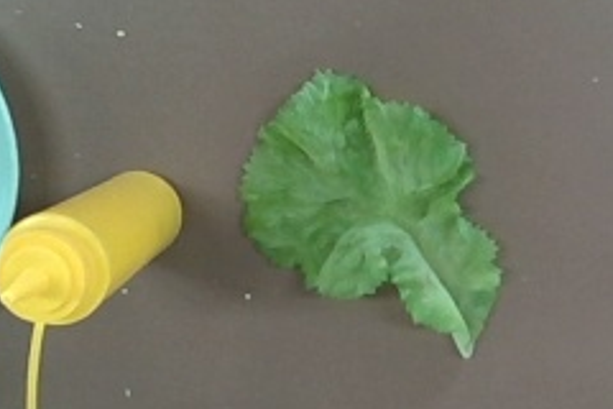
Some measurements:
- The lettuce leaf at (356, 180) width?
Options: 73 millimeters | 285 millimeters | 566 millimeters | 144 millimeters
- 144 millimeters
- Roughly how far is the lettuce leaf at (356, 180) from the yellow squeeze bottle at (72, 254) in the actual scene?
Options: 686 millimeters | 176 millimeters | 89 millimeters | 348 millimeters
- 176 millimeters
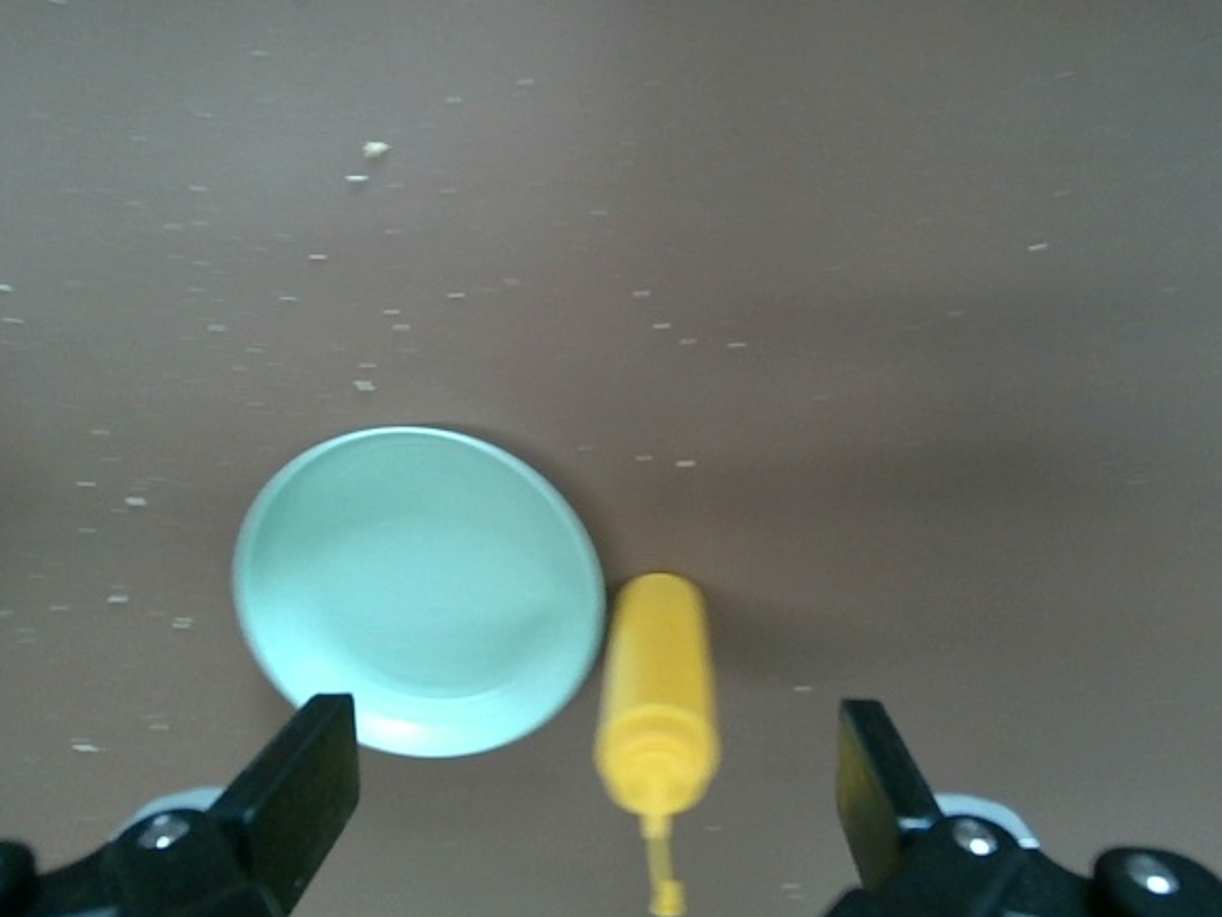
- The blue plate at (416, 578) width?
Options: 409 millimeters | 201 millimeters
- 201 millimeters
